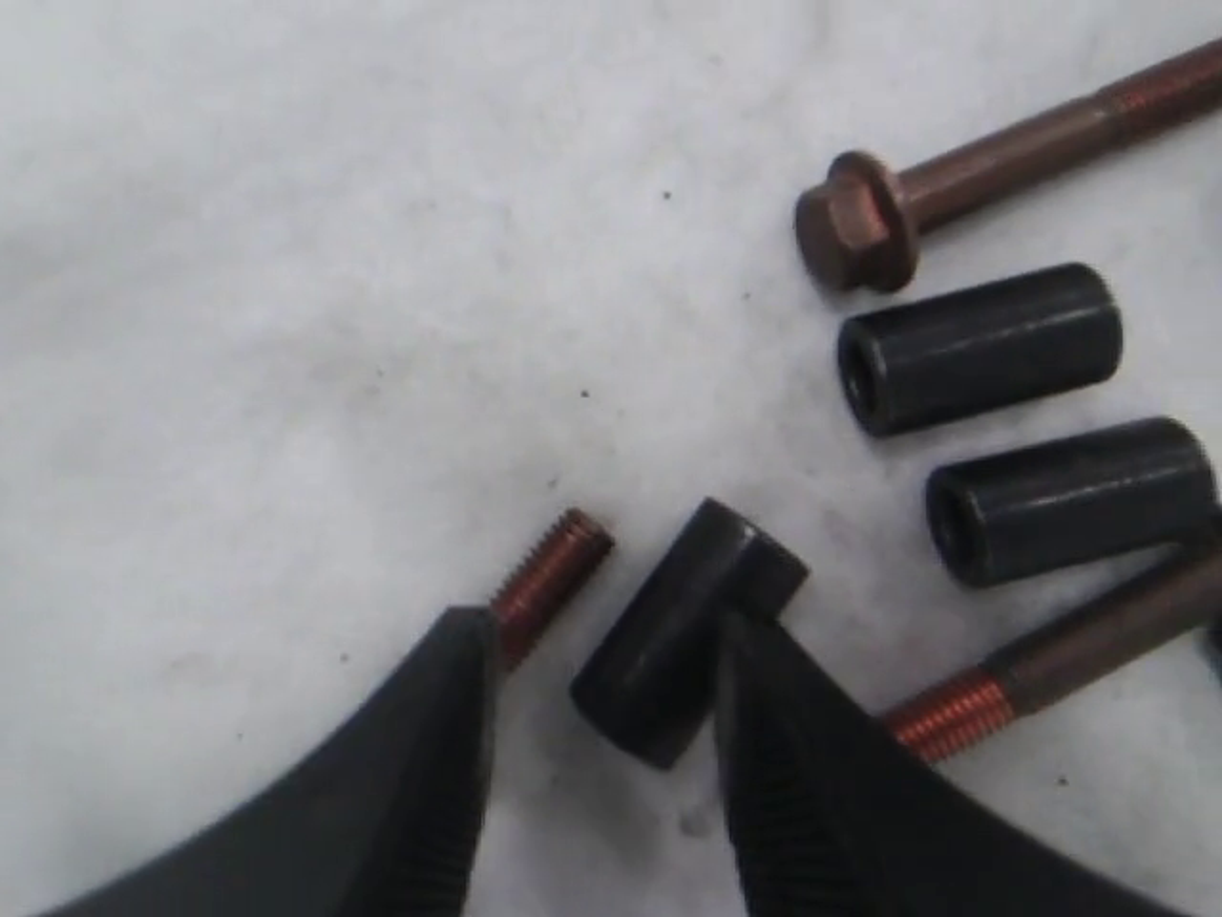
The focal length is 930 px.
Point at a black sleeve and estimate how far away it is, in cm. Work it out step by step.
Position in the image: (680, 633)
Edge pixels: (611, 740), (760, 529)
Size in pixels = √((760 - 611)² + (740 - 529)²) = 258 px
Actual size ≈ 3.5 cm
Distance from the camera = focal length · actual size / size in pixels = 930 · 3.5 / 258 = 12.6 cm
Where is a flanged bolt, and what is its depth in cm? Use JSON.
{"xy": [995, 161], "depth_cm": 13.6}
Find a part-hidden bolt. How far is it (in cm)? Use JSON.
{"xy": [1089, 640], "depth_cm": 13.5}
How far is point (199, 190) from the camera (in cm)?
13.4
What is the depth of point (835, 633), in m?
0.14
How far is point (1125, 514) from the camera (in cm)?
13.1
